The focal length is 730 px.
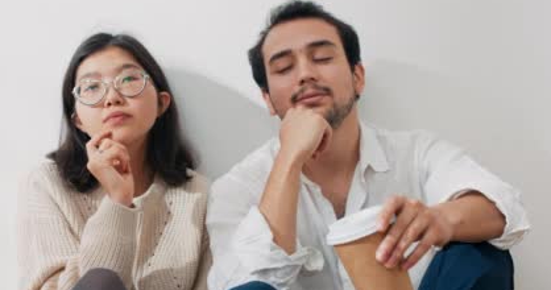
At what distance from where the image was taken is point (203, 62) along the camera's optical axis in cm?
179

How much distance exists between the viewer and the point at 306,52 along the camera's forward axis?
1518mm

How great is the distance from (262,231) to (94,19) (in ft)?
2.74

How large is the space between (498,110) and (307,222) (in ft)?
2.05

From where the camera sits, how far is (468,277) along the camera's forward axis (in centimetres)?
109

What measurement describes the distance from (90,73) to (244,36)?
43 centimetres

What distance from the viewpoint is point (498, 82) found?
1810 millimetres

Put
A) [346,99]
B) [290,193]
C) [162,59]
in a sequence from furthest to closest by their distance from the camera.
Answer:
[162,59], [346,99], [290,193]

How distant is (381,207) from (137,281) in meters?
0.60

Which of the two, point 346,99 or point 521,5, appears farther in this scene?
point 521,5

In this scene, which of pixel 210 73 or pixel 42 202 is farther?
pixel 210 73

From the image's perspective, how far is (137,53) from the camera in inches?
64.3

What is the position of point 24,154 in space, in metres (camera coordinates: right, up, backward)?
(-0.61, -0.02, -1.74)

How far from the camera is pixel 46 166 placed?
154cm

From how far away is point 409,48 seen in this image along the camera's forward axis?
182 centimetres

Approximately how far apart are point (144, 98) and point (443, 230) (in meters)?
0.72

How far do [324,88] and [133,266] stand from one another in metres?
0.53

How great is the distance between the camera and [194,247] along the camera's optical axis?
149 centimetres

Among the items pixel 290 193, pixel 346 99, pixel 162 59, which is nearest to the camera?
pixel 290 193

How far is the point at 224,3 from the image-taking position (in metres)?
1.81

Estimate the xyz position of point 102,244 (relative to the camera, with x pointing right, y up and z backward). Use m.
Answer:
(-0.31, -0.18, -1.26)

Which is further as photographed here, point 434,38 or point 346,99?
point 434,38

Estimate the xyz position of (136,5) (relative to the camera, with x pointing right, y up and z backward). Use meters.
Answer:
(-0.35, 0.35, -1.80)
